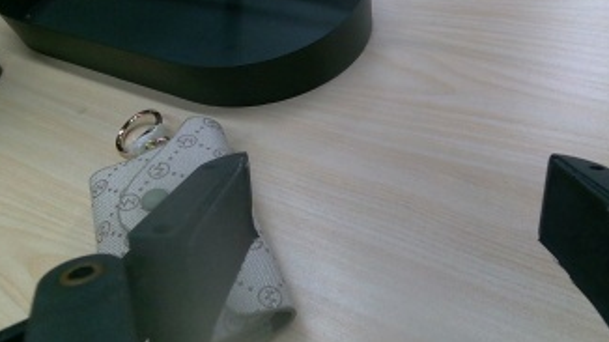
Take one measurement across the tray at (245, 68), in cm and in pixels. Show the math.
True span ≈ 24.5 cm
Edges: (2, 16), (370, 16)
Apparent span = 370 - 2 = 368 px
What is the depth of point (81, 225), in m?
0.190
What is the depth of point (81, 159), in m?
0.217
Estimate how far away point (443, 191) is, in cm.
18.6
